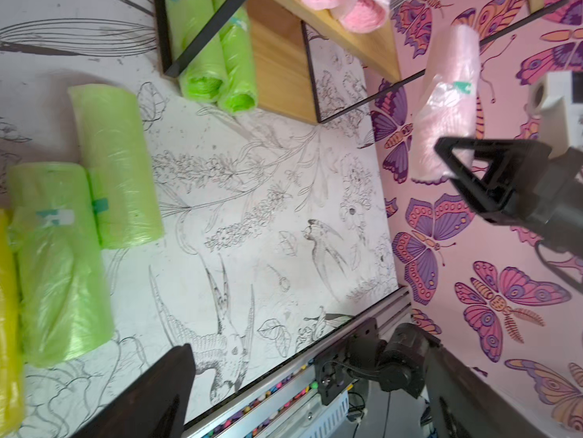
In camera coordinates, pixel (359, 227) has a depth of 59 centimeters.
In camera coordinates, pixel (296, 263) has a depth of 43 centimeters.
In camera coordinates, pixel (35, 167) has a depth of 20 centimeters.
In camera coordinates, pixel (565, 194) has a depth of 21 centimeters.
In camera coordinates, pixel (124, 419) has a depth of 7 centimeters.
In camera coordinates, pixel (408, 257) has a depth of 71 centimeters.
